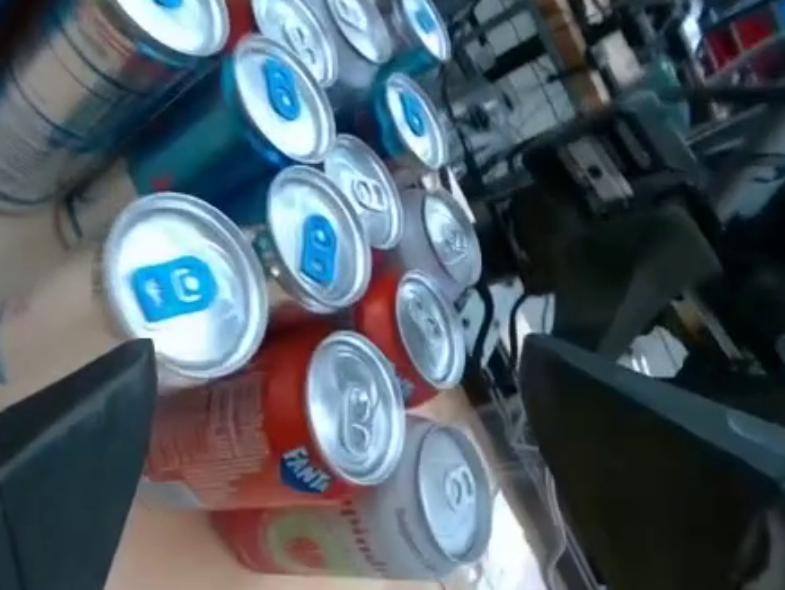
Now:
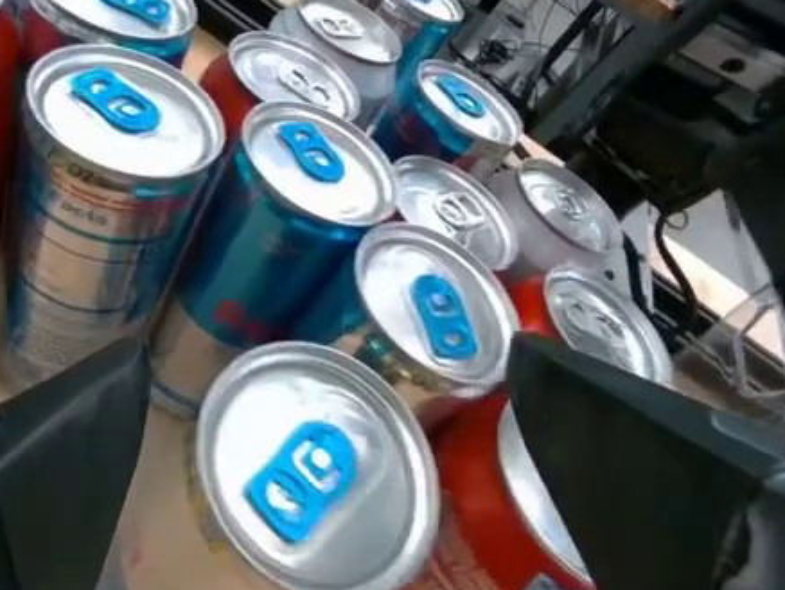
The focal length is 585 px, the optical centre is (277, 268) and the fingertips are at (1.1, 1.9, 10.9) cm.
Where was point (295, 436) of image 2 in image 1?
[179, 261]
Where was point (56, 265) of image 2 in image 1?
[48, 75]
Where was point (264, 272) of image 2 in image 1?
[203, 164]
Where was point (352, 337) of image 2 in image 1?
[249, 230]
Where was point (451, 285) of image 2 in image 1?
[334, 231]
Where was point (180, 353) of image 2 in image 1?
[107, 203]
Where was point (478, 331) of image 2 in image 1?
[338, 272]
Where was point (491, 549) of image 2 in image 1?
[276, 423]
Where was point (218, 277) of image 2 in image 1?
[167, 152]
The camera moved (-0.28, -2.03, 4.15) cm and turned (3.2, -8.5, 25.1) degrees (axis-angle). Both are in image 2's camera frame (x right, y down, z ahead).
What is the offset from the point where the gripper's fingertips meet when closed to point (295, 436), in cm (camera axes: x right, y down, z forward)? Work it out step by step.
Same point in image 1: (179, 261)
Lens distortion: small
With the camera's turn undone = (179, 261) rotated by (-3.2, 8.5, -25.1) degrees = (277, 316)
Parallax in y = 316 − 436 = -120 px
Pixels from centre = 316 − 268 = 48 px
Depth = (focal length × move down − pixels from centre × move ahead) / parallax = (585 × (-2.03) − 48 × 4.15) / (-120) = (-1187.55 − 199.2) / (-120) = -1386.75 / (-120) = 11.6 cm
Right of the camera = (x − centre x) × depth / focal length = (295 − 277) × 11.6 / 585 = 0.4 cm
Down from the camera = (y − centre y) × depth / focal length = (436 − 268) × 11.6 / 585 = 3.3 cm
From the fingertips = (right, down, depth) − fingertips = (0.4, 3.3, 11.6) − (1.1, 1.9, 10.9) = (-0.7, 1.4, 0.7) cm
Is that point where the fingertips would close? maybe
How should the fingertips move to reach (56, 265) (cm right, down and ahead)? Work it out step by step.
Same point in image 1: (48, 75)
Lens distortion: small
With the camera's turn undone = (48, 75) rotated by (-3.2, 8.5, -25.1) degrees = (94, 208)
Parallax in y = 208 − 265 = -57 px
Pixels from centre = 208 − 268 = -60 px
Depth = (focal length × move down − pixels from centre × move ahead) / parallax = (585 × (-2.03) − (-60) × 4.15) / (-57) = (-1187.55 − (-249)) / (-57) = -938.55 / (-57) = 16.5 cm
Right of the camera = (x − centre x) × depth / focal length = (56 − 277) × 16.5 / 585 = -6.2 cm
Down from the camera = (y − centre y) × depth / focal length = (265 − 268) × 16.5 / 585 = -0.1 cm
From the fingertips = (right, down, depth) − fingertips = (-6.2, -0.1, 16.5) − (1.1, 1.9, 10.9) = (-7.3, -2.0, 5.6) cm
Is that point where the fingertips would close? no
